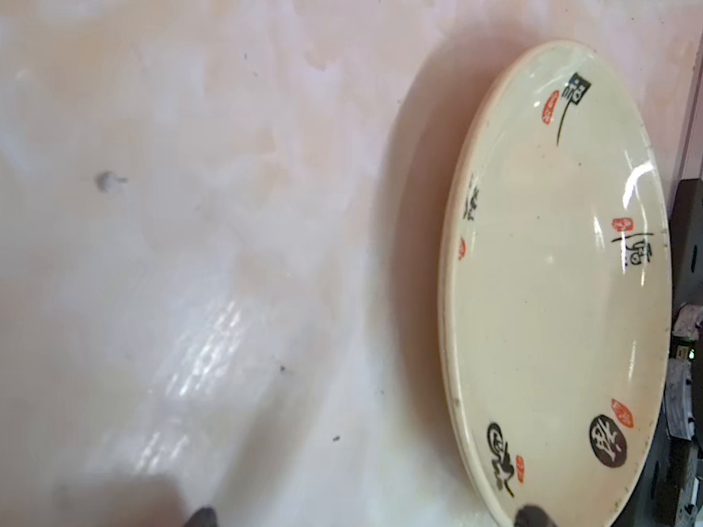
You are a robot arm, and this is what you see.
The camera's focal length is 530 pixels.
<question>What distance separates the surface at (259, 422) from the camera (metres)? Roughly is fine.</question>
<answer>About 0.11 metres.</answer>
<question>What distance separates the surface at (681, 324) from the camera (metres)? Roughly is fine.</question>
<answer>About 0.25 metres.</answer>
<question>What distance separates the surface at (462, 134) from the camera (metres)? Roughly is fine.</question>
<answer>About 0.15 metres.</answer>
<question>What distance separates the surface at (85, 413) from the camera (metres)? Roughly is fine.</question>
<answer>About 0.09 metres.</answer>
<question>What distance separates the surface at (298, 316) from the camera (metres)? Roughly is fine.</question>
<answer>About 0.12 metres.</answer>
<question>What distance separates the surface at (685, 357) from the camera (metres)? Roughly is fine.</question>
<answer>About 0.24 metres.</answer>
